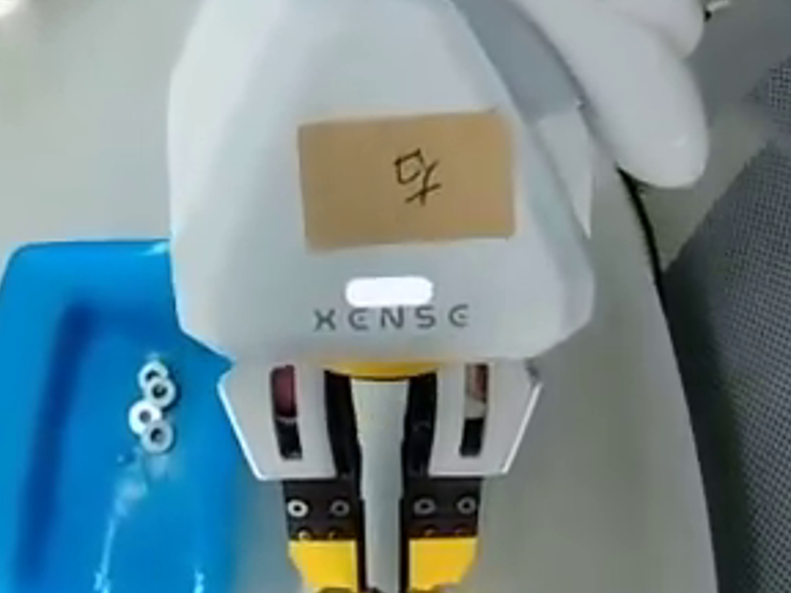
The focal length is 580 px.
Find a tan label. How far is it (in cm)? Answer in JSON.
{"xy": [424, 177], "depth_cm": 6.4}
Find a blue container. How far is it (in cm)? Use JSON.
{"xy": [83, 542], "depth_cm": 22.1}
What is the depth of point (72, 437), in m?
0.243
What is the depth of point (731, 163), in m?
0.300
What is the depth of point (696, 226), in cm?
32.2
